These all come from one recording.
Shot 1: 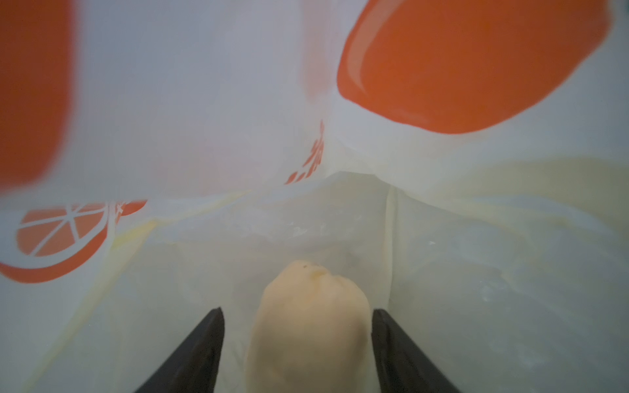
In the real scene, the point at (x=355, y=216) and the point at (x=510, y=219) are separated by 116 mm, point to point.
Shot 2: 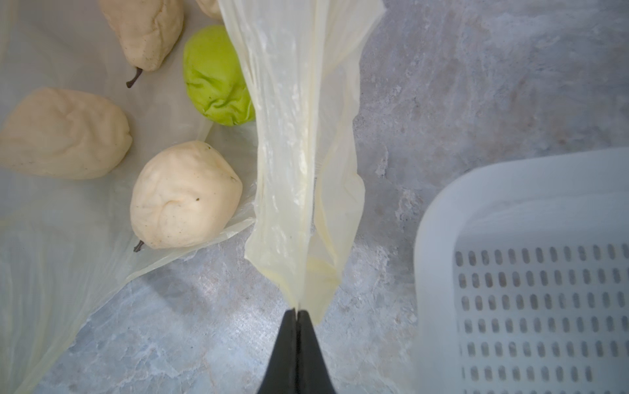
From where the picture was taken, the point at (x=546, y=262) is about 177 mm away.
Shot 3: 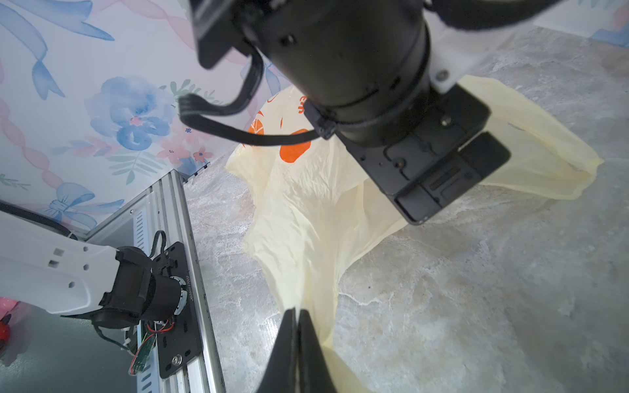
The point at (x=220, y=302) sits 356 mm from the camera.
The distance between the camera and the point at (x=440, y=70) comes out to 115 mm.
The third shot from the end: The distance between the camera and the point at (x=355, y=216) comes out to 214 mm.
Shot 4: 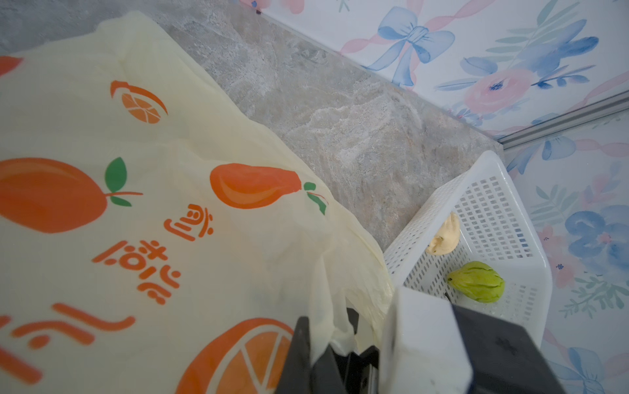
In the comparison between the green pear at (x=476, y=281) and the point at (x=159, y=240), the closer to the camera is the point at (x=159, y=240).
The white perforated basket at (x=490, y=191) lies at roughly 411 mm from the camera.
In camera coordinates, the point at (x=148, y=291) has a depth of 160 mm.
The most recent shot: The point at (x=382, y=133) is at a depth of 397 mm.
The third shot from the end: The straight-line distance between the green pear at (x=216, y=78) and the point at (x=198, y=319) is 195 mm.
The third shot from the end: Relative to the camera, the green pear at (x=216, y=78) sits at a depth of 165 mm.
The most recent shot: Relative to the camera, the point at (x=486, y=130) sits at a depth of 606 mm.
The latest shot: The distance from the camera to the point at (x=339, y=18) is 348 mm.
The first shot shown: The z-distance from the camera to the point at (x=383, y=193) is 223 mm.
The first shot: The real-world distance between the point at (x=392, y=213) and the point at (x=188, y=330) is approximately 204 mm.
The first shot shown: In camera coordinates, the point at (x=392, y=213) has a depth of 203 mm.
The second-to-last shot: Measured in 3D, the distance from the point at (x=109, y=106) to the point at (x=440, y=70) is 537 mm.
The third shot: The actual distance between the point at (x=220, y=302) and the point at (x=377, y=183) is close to 327 mm.
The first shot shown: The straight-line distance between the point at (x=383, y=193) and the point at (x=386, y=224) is 38 mm.
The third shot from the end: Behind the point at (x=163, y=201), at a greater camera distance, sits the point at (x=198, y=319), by 60 mm.
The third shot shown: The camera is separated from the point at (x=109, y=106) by 416 mm.
